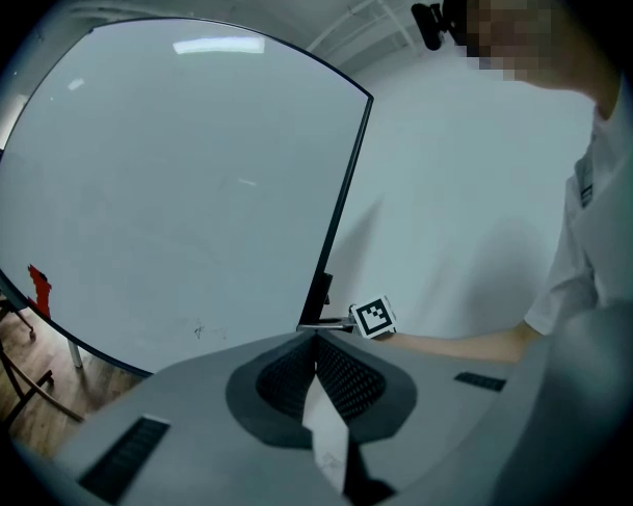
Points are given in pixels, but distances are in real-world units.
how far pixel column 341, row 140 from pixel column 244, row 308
Approx. 0.43 metres
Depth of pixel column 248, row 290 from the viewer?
Approx. 0.28 metres
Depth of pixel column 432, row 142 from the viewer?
Approx. 0.51 metres
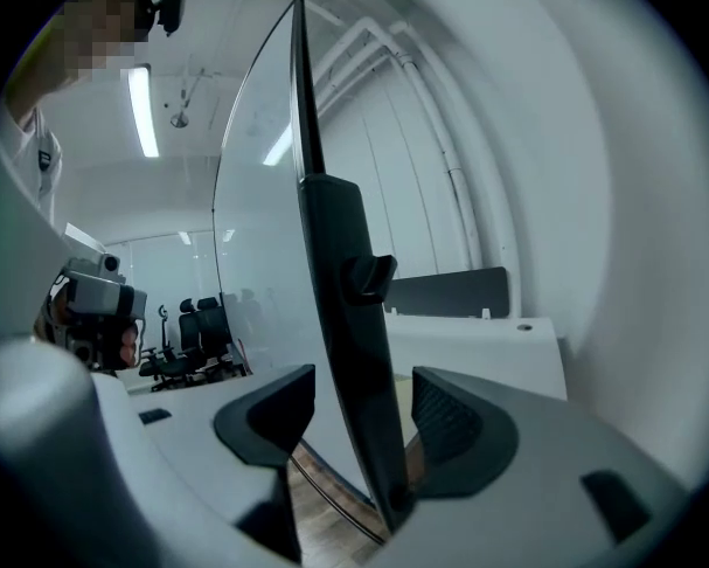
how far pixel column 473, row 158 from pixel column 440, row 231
Approx. 0.45 metres
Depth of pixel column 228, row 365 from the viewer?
Approx. 2.38 metres
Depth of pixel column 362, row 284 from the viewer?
Approx. 0.09 metres
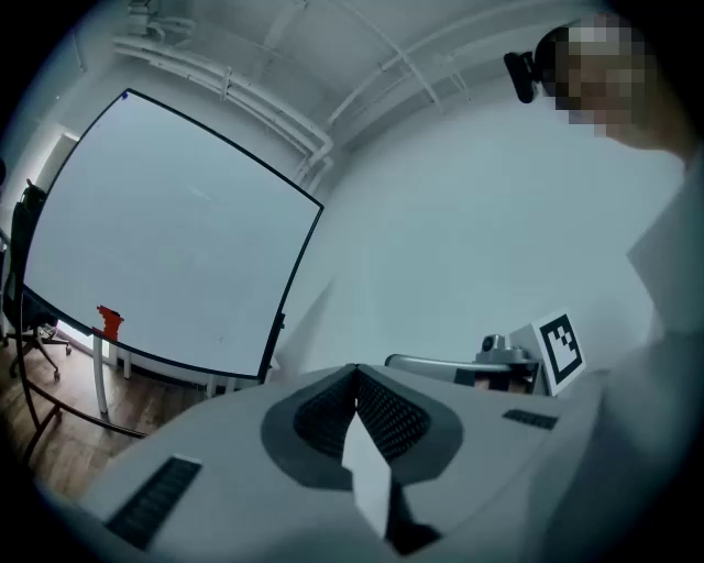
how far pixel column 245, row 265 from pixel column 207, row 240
Approx. 0.18 metres
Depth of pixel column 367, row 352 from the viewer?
Approx. 0.71 metres
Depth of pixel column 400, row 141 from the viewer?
Approx. 1.25 metres
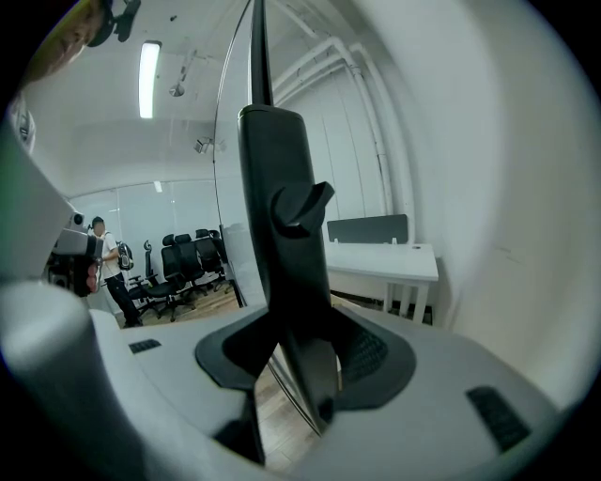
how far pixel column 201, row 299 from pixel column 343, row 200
Approx. 2.92 metres
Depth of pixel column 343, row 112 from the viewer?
Approx. 1.18 metres
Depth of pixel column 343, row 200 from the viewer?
Approx. 1.47 metres
